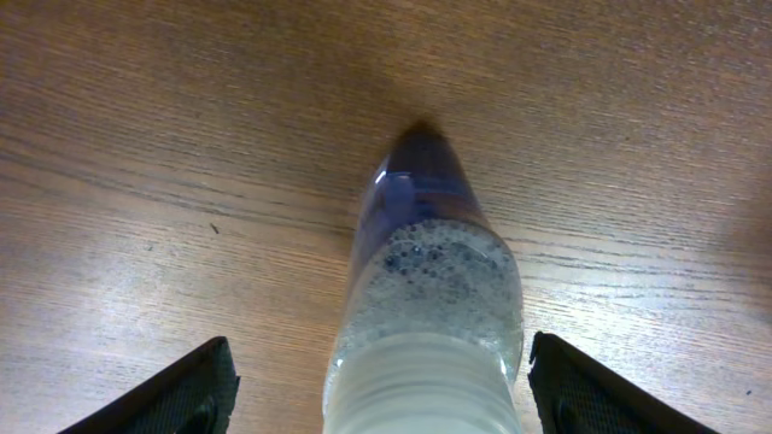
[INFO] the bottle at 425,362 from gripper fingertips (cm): 2
